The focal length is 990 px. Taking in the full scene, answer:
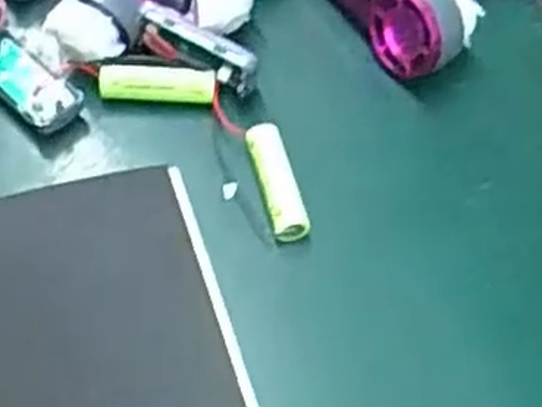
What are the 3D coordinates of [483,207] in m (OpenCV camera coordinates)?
(0.087, 0.002, 0.410)

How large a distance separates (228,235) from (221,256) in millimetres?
11

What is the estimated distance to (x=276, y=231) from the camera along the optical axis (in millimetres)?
393

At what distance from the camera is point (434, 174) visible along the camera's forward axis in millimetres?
418

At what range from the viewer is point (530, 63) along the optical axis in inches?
17.80

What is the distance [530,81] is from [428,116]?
0.051 meters

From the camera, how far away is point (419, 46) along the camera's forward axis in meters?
0.428

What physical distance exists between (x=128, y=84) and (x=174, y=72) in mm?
20

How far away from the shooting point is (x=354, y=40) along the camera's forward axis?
1.502ft

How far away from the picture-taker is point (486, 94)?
44.2 centimetres

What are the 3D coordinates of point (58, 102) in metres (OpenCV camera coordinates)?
(-0.090, -0.043, 0.414)

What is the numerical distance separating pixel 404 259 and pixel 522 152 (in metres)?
0.075

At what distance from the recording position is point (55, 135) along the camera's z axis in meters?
0.425

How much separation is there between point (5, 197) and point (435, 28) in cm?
19.3

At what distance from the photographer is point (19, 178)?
1.315 ft

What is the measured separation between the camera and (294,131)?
0.439 metres

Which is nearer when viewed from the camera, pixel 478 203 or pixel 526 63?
pixel 478 203

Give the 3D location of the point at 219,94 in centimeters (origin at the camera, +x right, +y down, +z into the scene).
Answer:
(-2.3, -4.8, 44.1)

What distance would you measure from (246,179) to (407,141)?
0.073m
